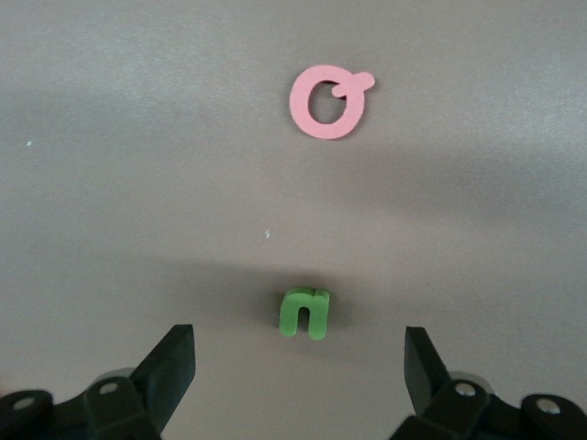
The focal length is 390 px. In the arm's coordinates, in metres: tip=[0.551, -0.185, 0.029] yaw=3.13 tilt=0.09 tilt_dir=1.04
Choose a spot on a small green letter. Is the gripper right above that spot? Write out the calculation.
Small green letter: at (303, 297)
Spot straight below the gripper: (304, 320)
Gap right in the image ≈ -0.001 m
Gap up in the image ≈ 0.013 m
Image right, in the arm's axes = (cos(yaw), sin(yaw)) = (cos(3.13), sin(3.13)) = (-1.000, 0.012)
Image up, in the arm's axes = (-sin(yaw), cos(yaw)) = (-0.012, -1.000)
Move = gap right * image right + gap up * image up = -0.001 * (-1.000, 0.012) + 0.013 * (-0.012, -1.000) = (0.001, -0.013) m
Target = tip + move = (0.551, -0.185) + (0.001, -0.013) = (0.552, -0.198) m
Length of the move = sqrt(0.001^2 + (-0.013)^2) = 0.013 m
Lined up (within 0.02 m)? 0.013 < 0.02, so yes
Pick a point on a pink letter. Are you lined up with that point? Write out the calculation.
Pink letter: at (352, 85)
Spot straight below the gripper: (304, 320)
Gap right in the image ≈ 0.024 m
Gap up in the image ≈ 0.111 m
Image right, in the arm's axes = (cos(yaw), sin(yaw)) = (cos(3.13), sin(3.13)) = (-1.000, 0.012)
Image up, in the arm's axes = (-sin(yaw), cos(yaw)) = (-0.012, -1.000)
Move = gap right * image right + gap up * image up = 0.024 * (-1.000, 0.012) + 0.111 * (-0.012, -1.000) = (-0.025, -0.111) m
Target = tip + move = (0.551, -0.185) + (-0.025, -0.111) = (0.526, -0.296) m
Length of the move = sqrt((-0.025)^2 + (-0.111)^2) = 0.114 m
Lined up (within 0.02 m)? 0.114 >= 0.02, so no
